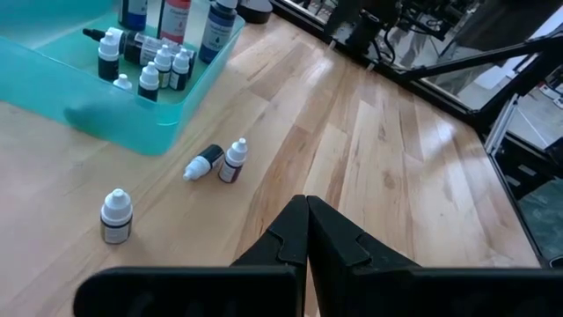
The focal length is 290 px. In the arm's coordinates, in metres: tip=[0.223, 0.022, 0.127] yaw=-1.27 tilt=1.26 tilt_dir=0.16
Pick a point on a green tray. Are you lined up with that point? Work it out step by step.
Green tray: at (132, 114)
Going straight down, the gripper lands: below the image
Offset right in the image ≈ -0.112 m
Offset up in the image ≈ 0.132 m
Image right, in the arm's axes = (cos(yaw), sin(yaw)) = (cos(-1.27), sin(-1.27)) = (0.296, -0.955)
Image up, in the arm's axes = (-sin(yaw), cos(yaw)) = (0.955, 0.296)
Move = offset right * image right + offset up * image up = -0.112 * (0.296, -0.955) + 0.132 * (0.955, 0.296) = (0.093, 0.146) m
Goal = tip + move = (0.223, 0.022) + (0.093, 0.146) = (0.316, 0.168) m
Distance to move = sqrt(0.093^2 + 0.146^2) = 0.173 m
Lined up (within 0.02 m)? 0.173 >= 0.02, so no
